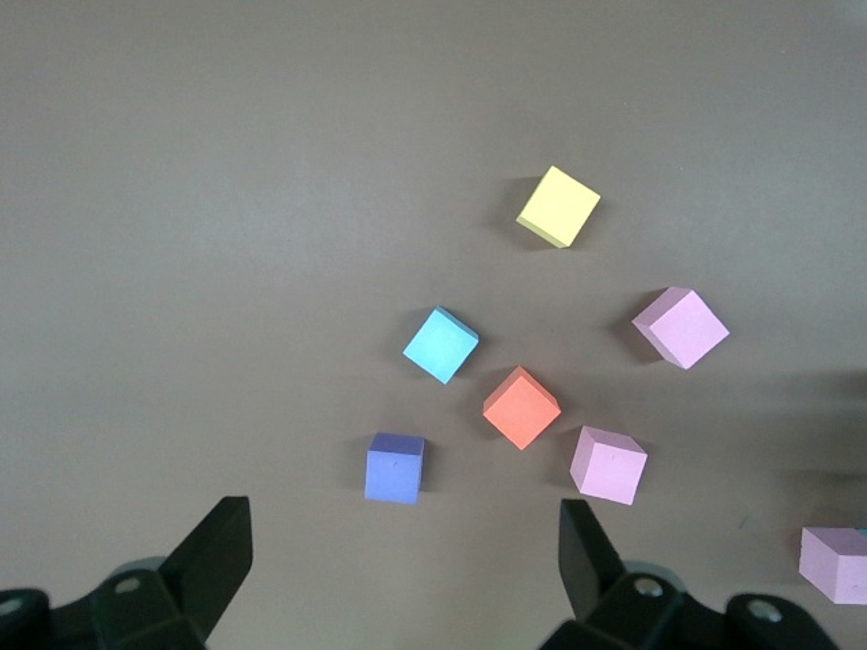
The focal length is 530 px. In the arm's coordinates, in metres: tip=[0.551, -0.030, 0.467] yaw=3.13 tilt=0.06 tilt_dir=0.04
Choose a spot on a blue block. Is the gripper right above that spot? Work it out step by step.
Blue block: at (443, 341)
Where the gripper would land: (450, 353)
Error right in the picture ≈ -0.007 m
Error up in the picture ≈ 0.013 m
Picture right, in the arm's axes = (cos(yaw), sin(yaw)) = (cos(3.13), sin(3.13)) = (-1.000, 0.012)
Picture up, in the arm's axes = (-sin(yaw), cos(yaw)) = (-0.012, -1.000)
Move = error right · picture right + error up · picture up = -0.007 · (-1.000, 0.012) + 0.013 · (-0.012, -1.000) = (0.007, -0.013) m
Target = tip + move = (0.551, -0.030) + (0.007, -0.013) = (0.558, -0.043) m
Distance to move = √(0.007² + (-0.013)²) = 0.015 m
Lined up (within 0.02 m)? 0.015 < 0.02, so yes
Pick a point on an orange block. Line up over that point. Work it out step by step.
Orange block: at (519, 406)
Where the gripper would land: (450, 353)
Error right in the picture ≈ 0.075 m
Error up in the picture ≈ -0.060 m
Picture right, in the arm's axes = (cos(yaw), sin(yaw)) = (cos(3.13), sin(3.13)) = (-1.000, 0.012)
Picture up, in the arm's axes = (-sin(yaw), cos(yaw)) = (-0.012, -1.000)
Move = error right · picture right + error up · picture up = 0.075 · (-1.000, 0.012) + (-0.060) · (-0.012, -1.000) = (-0.074, 0.061) m
Target = tip + move = (0.551, -0.030) + (-0.074, 0.061) = (0.477, 0.031) m
Distance to move = √((-0.074)² + 0.061²) = 0.096 m
Lined up before the move (within 0.02 m)? 0.096 ≥ 0.02, so no
